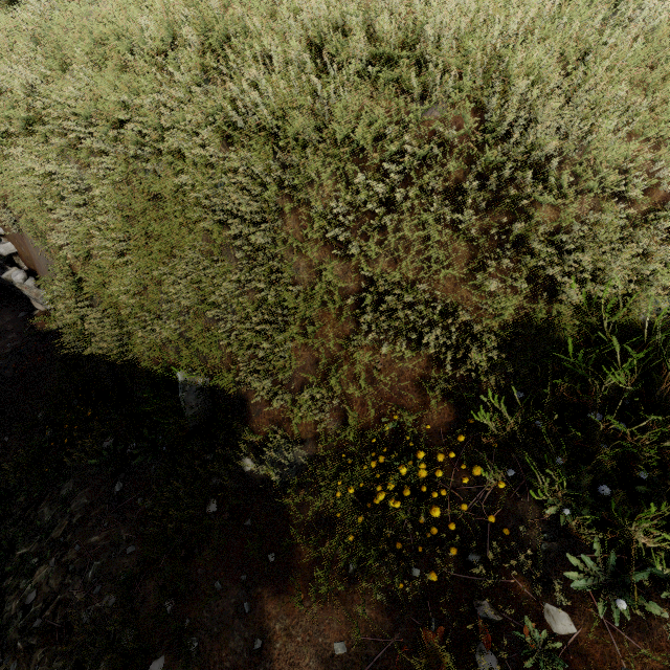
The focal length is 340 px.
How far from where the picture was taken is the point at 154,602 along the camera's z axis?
234 cm

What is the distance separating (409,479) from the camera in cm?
213

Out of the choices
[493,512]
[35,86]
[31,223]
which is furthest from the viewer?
[31,223]

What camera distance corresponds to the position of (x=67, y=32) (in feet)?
9.71

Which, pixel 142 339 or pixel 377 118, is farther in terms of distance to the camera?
pixel 142 339

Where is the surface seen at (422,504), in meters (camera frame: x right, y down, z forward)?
(0.55, 1.06, 2.10)

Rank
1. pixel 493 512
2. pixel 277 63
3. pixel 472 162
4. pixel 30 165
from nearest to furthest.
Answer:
pixel 493 512
pixel 472 162
pixel 277 63
pixel 30 165

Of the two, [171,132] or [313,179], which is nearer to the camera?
[313,179]

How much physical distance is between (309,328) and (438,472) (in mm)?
1356

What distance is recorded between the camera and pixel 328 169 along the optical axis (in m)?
2.32

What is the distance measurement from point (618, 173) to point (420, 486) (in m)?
2.15

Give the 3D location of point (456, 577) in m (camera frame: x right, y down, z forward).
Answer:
(0.66, 1.32, 1.82)

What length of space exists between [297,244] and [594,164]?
1882mm

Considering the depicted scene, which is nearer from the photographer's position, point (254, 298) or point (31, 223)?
point (254, 298)

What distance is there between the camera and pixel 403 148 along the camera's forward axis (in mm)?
2107

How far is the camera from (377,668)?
5.63ft

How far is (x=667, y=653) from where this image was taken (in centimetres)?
141

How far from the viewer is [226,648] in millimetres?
2014

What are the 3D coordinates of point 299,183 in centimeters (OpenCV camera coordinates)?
(-25, -108, 240)

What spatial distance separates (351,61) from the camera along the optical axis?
83.4 inches

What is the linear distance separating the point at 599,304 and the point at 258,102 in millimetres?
2448

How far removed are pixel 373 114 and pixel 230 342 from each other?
6.46ft

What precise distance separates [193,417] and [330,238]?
6.47 feet
